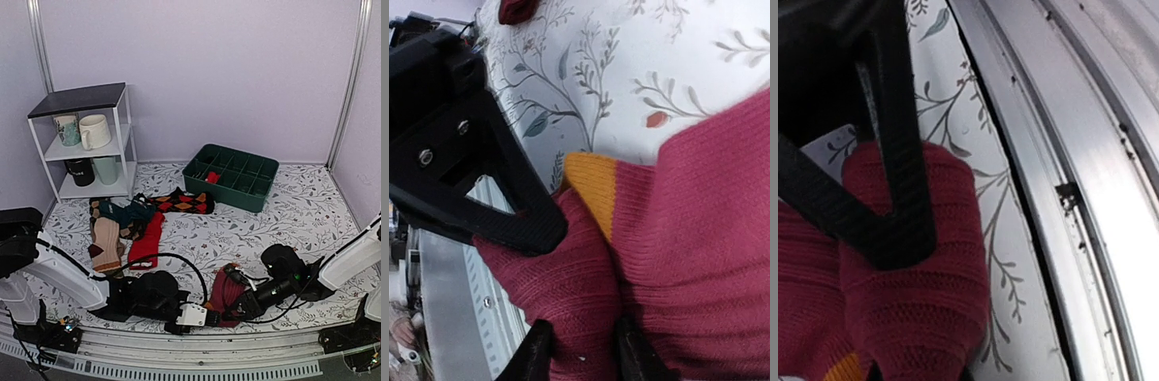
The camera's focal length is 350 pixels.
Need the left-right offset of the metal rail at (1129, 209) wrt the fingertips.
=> From here, 69 mm to the right.
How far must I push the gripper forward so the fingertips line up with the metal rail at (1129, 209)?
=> Still 28 mm.
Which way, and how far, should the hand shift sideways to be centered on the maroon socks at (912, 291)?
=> 2 mm to the left, approximately.
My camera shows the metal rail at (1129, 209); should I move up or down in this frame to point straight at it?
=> Up from the camera's view.
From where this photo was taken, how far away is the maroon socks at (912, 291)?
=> Close to 85 mm.
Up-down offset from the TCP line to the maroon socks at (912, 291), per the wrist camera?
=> Go 29 mm up.
